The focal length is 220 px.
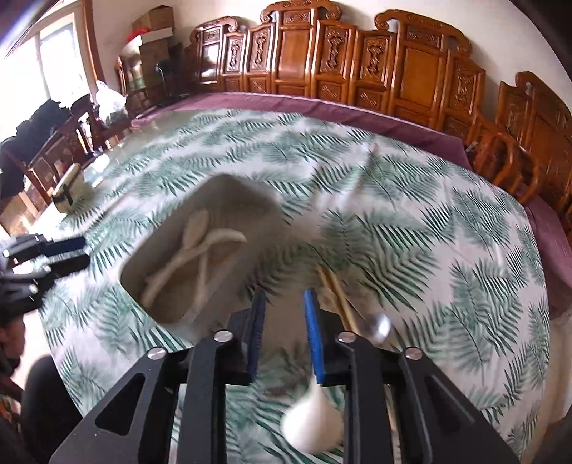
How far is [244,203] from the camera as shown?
32.3 centimetres

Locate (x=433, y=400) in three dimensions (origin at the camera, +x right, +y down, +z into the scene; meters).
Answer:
(0.049, 0.052, 0.045)

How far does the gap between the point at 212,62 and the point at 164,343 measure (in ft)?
5.871

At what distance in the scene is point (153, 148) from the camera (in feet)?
1.683

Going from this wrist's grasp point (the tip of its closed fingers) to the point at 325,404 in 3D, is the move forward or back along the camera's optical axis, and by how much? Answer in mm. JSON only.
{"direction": "forward", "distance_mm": 21}

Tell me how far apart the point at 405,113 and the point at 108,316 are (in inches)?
51.09

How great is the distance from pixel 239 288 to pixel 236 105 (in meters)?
1.106

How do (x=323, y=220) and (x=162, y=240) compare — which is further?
(x=323, y=220)

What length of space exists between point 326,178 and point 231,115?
0.450 meters

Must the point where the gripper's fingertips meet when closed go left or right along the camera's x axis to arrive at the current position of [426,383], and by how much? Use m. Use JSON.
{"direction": "right", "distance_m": 0.048}

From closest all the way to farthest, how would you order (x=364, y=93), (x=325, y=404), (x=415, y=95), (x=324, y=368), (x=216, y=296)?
(x=324, y=368), (x=325, y=404), (x=216, y=296), (x=415, y=95), (x=364, y=93)

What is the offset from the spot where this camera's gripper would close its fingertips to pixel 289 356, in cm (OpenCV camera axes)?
(0.4, 7.8, 6.9)

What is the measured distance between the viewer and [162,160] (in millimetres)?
454

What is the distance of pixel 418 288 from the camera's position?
233 millimetres

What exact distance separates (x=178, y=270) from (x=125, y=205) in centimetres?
23.6

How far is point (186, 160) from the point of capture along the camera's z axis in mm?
440

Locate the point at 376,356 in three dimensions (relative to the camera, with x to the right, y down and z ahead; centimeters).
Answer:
(3.4, 4.3, 6.9)

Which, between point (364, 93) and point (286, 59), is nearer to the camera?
point (364, 93)

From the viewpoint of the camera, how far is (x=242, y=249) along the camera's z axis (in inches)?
8.60

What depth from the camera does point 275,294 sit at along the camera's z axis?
0.241m

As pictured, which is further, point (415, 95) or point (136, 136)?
point (415, 95)

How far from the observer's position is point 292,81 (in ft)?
3.419

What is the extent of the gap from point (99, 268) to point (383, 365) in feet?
1.303

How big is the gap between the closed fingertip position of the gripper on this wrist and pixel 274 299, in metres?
0.112

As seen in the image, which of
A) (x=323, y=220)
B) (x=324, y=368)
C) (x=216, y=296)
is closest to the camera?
(x=324, y=368)

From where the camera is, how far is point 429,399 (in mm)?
43

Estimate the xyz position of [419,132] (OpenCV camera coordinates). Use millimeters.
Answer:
(609, -491, 767)
